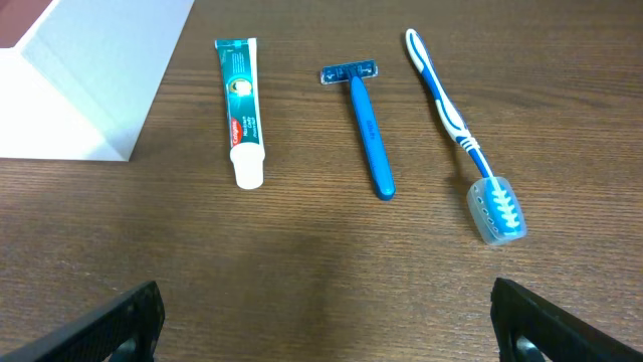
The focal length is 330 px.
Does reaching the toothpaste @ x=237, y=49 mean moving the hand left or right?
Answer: left
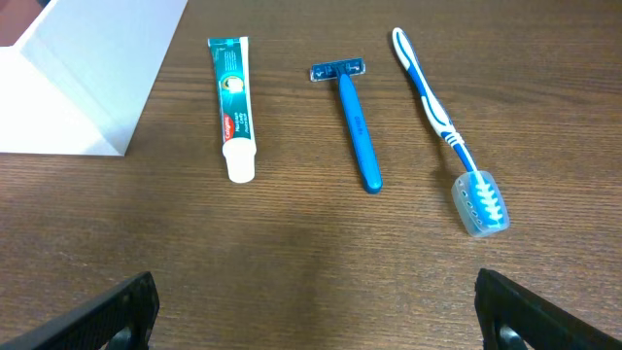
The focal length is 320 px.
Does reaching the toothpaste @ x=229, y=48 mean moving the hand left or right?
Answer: left
